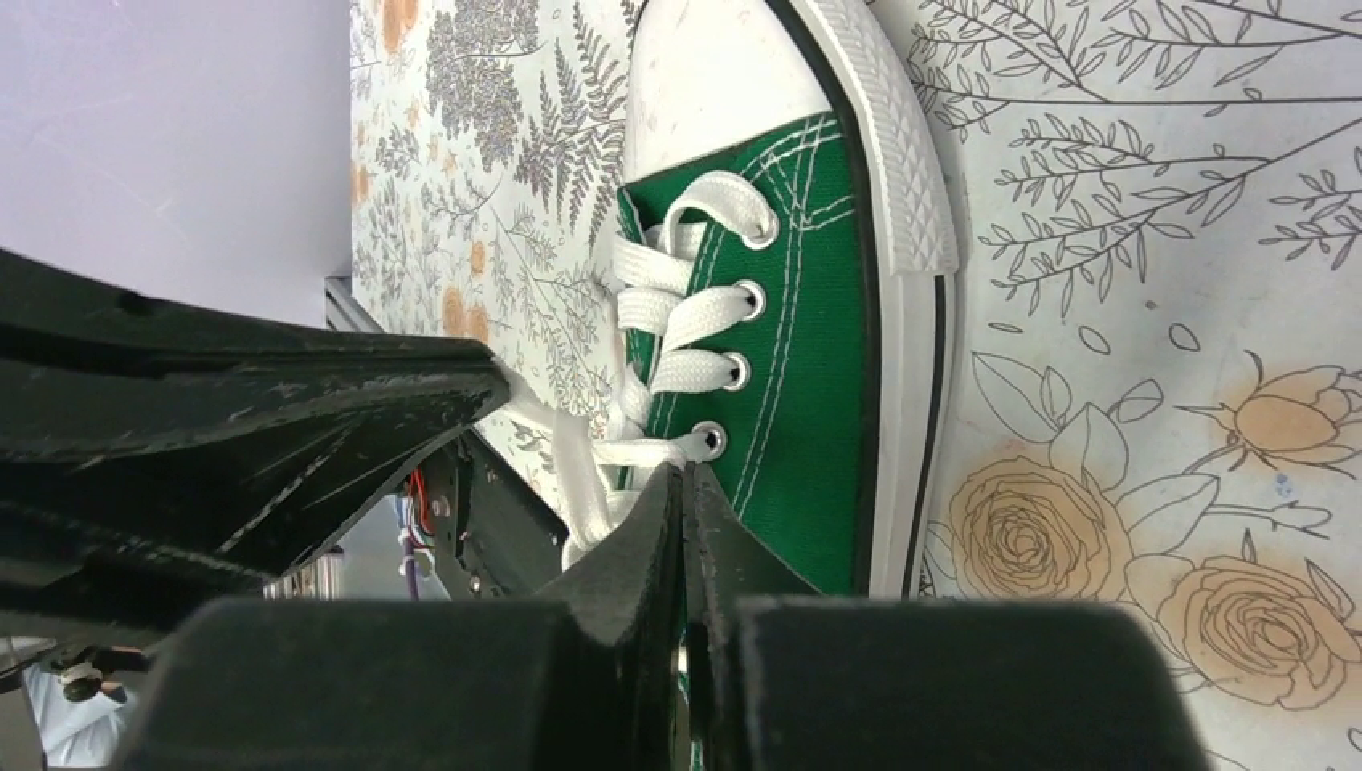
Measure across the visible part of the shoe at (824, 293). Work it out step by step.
Physical size ≈ 8.3 cm
Edges: (614, 270), (951, 308)
Size in pixels = √((951 − 614)² + (308 − 270)²) = 339 px
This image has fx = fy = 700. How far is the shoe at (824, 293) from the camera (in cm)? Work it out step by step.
Distance = focal length × physical size ÷ size in pixels = 700 × 8.3 ÷ 339 = 17.1 cm
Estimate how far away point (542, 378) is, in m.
0.337
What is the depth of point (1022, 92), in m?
0.146
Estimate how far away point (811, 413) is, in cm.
15.8
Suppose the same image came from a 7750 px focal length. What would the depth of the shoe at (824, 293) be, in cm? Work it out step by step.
Distance = focal length × physical size ÷ size in pixels = 7750 × 8.3 ÷ 339 = 189.7 cm
